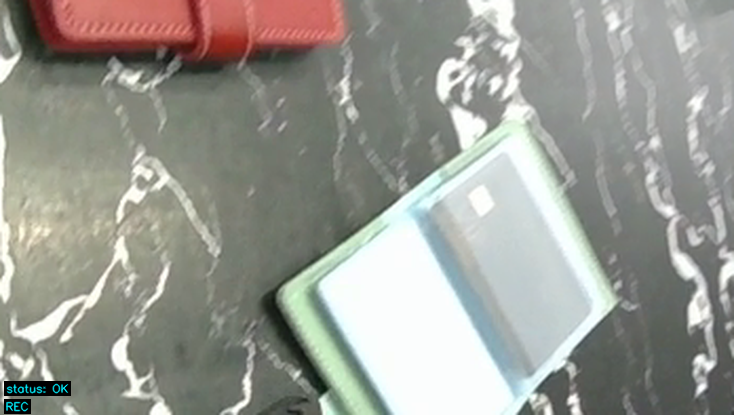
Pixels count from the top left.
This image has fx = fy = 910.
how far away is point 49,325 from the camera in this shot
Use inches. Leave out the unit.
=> 11.2
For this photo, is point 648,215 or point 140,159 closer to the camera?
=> point 140,159
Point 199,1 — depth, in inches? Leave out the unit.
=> 12.3
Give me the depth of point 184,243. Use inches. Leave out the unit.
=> 12.4
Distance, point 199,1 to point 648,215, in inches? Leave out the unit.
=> 10.6
